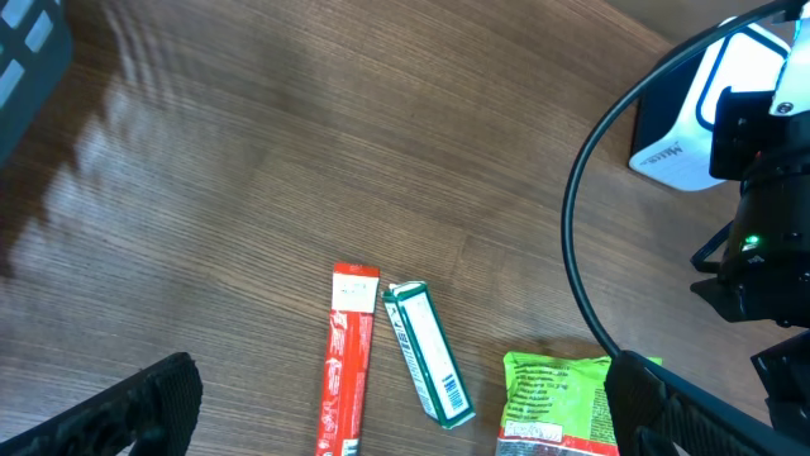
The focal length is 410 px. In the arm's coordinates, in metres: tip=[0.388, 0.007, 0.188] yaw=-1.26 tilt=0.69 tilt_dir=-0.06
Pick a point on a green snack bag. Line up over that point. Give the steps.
Green snack bag: at (554, 419)
Where the gripper would land: (321, 326)
Error right in the image: about 0.173 m
Error up in the image: about -0.069 m
Image right, in the arm's axes = (cos(yaw), sin(yaw)) = (cos(-1.26), sin(-1.26)) = (0.306, -0.952)
Image up, in the arm's axes = (-sin(yaw), cos(yaw)) = (0.952, 0.306)
Move = error right * image right + error up * image up = 0.173 * (0.306, -0.952) + (-0.069) * (0.952, 0.306) = (-0.013, -0.186) m
Goal = tip + move = (0.388, 0.007) + (-0.013, -0.186) = (0.375, -0.179) m
Length of the move = sqrt((-0.013)^2 + (-0.186)^2) = 0.186 m
Lined up already (within 0.02 m)? 0.186 >= 0.02, so no
